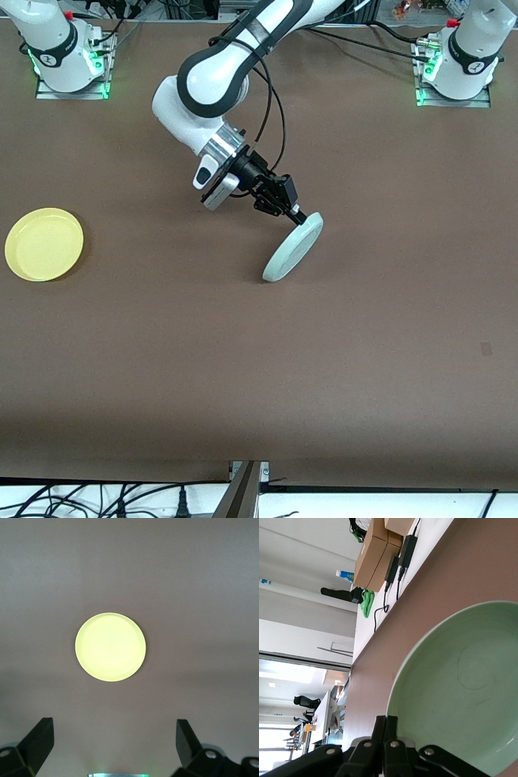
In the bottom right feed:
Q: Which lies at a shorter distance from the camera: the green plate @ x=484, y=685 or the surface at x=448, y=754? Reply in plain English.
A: Depth-wise, of the green plate @ x=484, y=685 and the surface at x=448, y=754, the nearer is the surface at x=448, y=754.
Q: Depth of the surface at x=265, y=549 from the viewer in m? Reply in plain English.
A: By my estimate, the surface at x=265, y=549 is 2.344 m from the camera.
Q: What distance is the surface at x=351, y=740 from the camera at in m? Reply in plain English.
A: The depth of the surface at x=351, y=740 is 0.974 m.
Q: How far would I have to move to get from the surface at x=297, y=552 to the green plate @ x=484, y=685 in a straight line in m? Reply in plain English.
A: The actual distance between the surface at x=297, y=552 and the green plate @ x=484, y=685 is close to 2.666 m.
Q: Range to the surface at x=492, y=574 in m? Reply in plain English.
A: The distance from the camera to the surface at x=492, y=574 is 0.343 m.
